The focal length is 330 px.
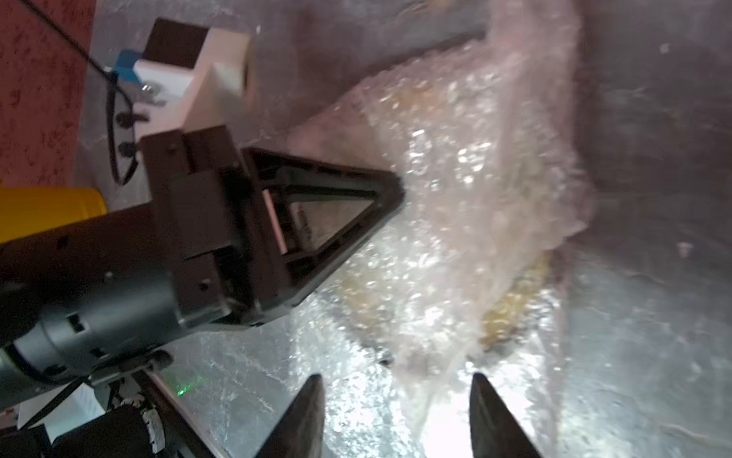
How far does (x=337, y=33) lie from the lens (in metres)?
0.212

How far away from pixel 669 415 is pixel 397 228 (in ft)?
0.478

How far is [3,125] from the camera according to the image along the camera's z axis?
0.401 m

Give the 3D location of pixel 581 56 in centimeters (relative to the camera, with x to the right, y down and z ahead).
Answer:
(10.1, -7.5, 14.3)

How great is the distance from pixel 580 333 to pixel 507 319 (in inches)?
1.32

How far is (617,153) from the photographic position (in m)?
0.139

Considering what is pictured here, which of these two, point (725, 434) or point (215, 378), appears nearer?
point (725, 434)

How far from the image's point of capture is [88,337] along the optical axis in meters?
0.131

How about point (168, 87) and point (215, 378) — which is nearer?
point (168, 87)

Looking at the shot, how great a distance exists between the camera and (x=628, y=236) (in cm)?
13.9

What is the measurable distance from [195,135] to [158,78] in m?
0.059

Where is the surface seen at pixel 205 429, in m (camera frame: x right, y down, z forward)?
(-0.142, 0.167, 0.317)

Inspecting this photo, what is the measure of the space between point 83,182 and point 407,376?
43.2cm

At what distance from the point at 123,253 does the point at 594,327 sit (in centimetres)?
20.3

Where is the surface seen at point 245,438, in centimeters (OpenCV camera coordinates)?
(-9.7, 16.0, 28.8)

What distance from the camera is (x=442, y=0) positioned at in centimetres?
17.5

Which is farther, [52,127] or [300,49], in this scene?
[52,127]

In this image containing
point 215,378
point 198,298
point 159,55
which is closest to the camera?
point 198,298

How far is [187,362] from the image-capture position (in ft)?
1.065

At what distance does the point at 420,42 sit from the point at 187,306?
0.168 m

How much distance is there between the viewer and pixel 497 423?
7.4cm

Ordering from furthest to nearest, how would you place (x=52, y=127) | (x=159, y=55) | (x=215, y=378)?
(x=52, y=127)
(x=215, y=378)
(x=159, y=55)

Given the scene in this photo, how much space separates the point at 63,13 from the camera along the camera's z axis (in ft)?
1.307
